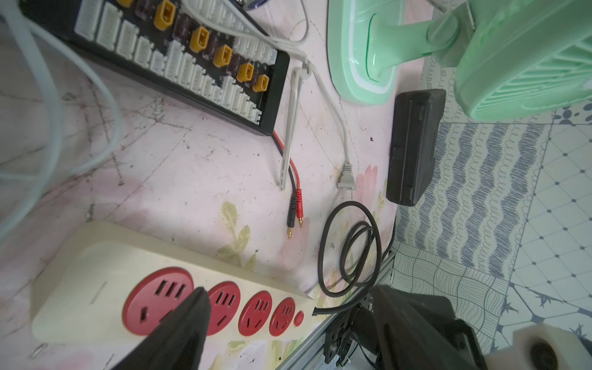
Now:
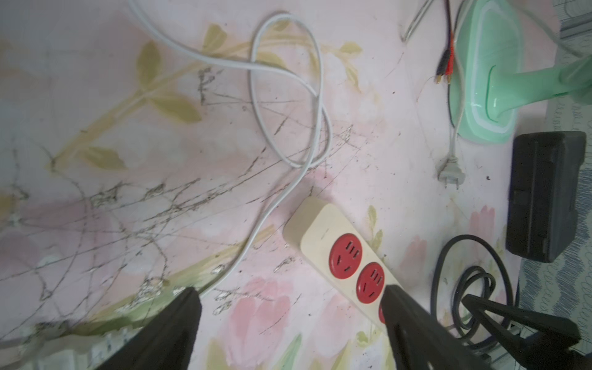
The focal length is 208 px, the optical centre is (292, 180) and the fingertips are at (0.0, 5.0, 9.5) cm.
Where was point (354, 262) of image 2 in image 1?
[178, 302]
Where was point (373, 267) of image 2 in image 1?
[219, 290]
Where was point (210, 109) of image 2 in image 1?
out of view
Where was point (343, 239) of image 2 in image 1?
[150, 282]
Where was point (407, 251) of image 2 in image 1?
[286, 235]
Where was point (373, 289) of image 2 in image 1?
[223, 313]
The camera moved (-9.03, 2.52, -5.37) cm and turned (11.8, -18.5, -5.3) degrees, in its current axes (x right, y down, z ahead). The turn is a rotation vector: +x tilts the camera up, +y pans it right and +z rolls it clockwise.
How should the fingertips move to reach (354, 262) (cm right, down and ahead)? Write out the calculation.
In image 1: (178, 302)
Lens distortion: small
Without the rotation = (178, 302) rotated by (-11.8, 18.5, 5.3) degrees = (233, 338)
Shift in x = 233 − 354 = -121 px
Pixels from centre = 233 − 292 = -59 px
Depth = (focal length × move right − pixels from centre × move ahead) ÷ shift = (208 × (-9.03) − (-59) × (-5.37)) ÷ (-121) = (-1878.24 − 316.83) ÷ (-121) = -2195.07 ÷ (-121) = 18.1 cm
Right of the camera ≈ 5.4 cm
Down from the camera ≈ 6.8 cm
From the fingertips = (right, down, depth) − fingertips = (5.4, 6.8, 18.1) − (0.0, 5.0, 9.5) = (5.4, 1.8, 8.6) cm
Between the fingers? no
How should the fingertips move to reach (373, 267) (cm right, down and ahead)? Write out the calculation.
In image 1: (219, 290)
Lens distortion: small
Without the rotation = (219, 290) rotated by (-11.8, 18.5, 5.3) degrees = (272, 337)
Shift in x = 272 − 373 = -101 px
Pixels from centre = 272 − 292 = -20 px
Depth = (focal length × move right − pixels from centre × move ahead) ÷ shift = (208 × (-9.03) − (-20) × (-5.37)) ÷ (-101) = (-1878.24 − 107.4) ÷ (-101) = -1985.64 ÷ (-101) = 19.7 cm
Right of the camera ≈ 7.7 cm
Down from the camera ≈ 7.8 cm
From the fingertips = (right, down, depth) − fingertips = (7.7, 7.8, 19.7) − (0.0, 5.0, 9.5) = (7.7, 2.8, 10.2) cm
Between the fingers? no
